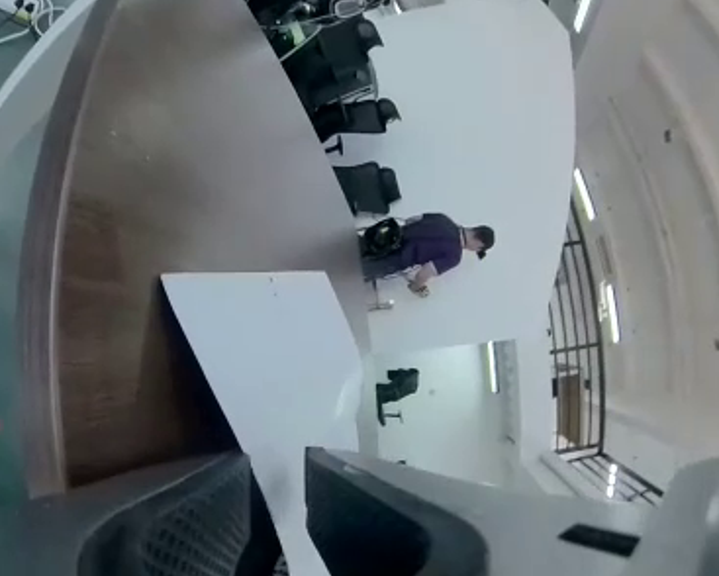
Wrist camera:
What is the depth value of the point at (x=463, y=279)?
8.8 ft.
So how far is the point at (x=361, y=304) from the point at (x=463, y=279)?
7.1 ft.
Distance of the point at (x=351, y=116) from the lens?
7.8 ft.
I wonder if the point at (x=38, y=318) is further away from the camera than the point at (x=492, y=257). Reply YES or NO.
NO.
distance camera the point at (x=361, y=304)
2.3 ft.
Estimate the camera's range to the point at (x=494, y=345).
15.8 ft.
Estimate how far from the lens the point at (x=490, y=161) is.
9.0 ft.
